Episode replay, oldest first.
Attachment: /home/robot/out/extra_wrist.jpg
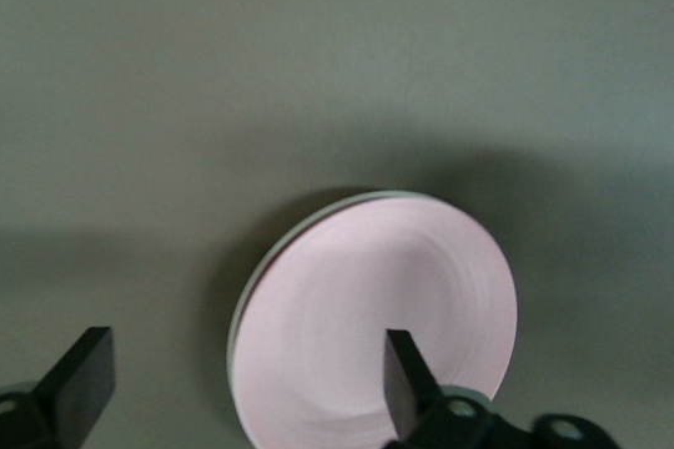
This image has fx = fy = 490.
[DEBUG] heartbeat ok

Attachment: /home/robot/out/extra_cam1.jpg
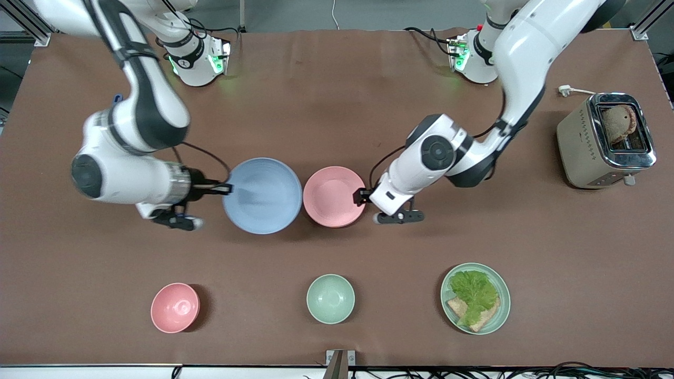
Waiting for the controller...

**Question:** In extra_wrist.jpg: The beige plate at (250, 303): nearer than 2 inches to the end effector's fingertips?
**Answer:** no

